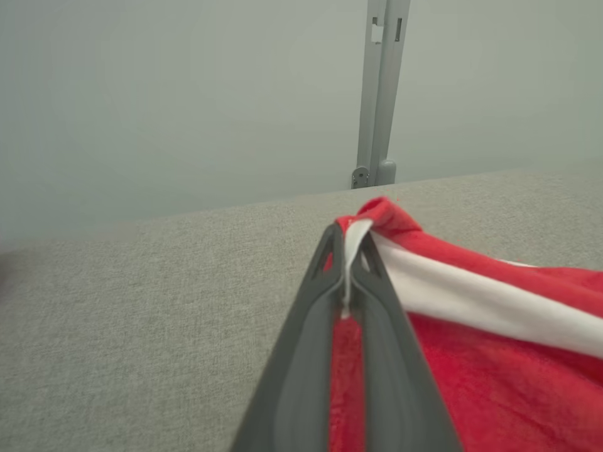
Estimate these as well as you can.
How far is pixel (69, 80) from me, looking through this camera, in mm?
About 399 mm.
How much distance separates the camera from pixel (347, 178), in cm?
About 57.8 cm.
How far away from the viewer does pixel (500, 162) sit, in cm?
About 65.3 cm.
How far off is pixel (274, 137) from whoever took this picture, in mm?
About 500 mm.
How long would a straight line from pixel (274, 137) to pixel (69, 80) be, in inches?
About 10.7 in.
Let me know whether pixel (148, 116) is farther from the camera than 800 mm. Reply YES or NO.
NO.
